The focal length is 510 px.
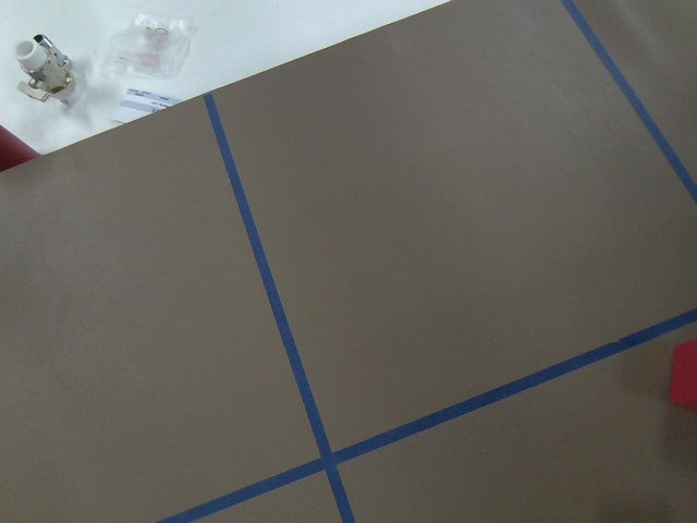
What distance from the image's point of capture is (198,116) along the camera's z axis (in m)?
0.548

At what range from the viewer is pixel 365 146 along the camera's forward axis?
1.698ft

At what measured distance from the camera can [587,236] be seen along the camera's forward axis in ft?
1.536

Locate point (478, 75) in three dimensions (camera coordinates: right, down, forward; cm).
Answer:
(13.6, -19.7, 52.9)

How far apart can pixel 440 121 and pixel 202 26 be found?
0.389 m

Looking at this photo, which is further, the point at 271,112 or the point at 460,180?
the point at 271,112

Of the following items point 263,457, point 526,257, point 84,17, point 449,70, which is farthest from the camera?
point 84,17

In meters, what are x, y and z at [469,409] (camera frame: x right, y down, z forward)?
(0.105, 0.125, 0.435)

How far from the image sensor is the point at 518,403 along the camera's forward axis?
43.2 centimetres

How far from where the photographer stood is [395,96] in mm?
531

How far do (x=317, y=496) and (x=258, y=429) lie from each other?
7.5 centimetres

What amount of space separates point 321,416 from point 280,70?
0.367 m

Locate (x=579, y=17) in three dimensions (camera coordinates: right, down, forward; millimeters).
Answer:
(247, -262, 537)

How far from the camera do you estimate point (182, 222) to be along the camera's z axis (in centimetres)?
51.3

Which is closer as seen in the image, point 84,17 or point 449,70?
point 449,70

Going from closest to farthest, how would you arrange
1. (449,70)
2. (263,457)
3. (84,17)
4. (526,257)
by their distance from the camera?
(263,457) → (526,257) → (449,70) → (84,17)

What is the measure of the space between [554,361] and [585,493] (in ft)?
0.349

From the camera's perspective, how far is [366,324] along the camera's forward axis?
1.526 ft

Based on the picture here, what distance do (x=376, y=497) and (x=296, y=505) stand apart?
0.221ft

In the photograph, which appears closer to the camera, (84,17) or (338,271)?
(338,271)

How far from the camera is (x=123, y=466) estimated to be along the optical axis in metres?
0.448

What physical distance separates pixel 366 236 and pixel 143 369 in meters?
0.244

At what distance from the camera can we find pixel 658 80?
0.507 metres
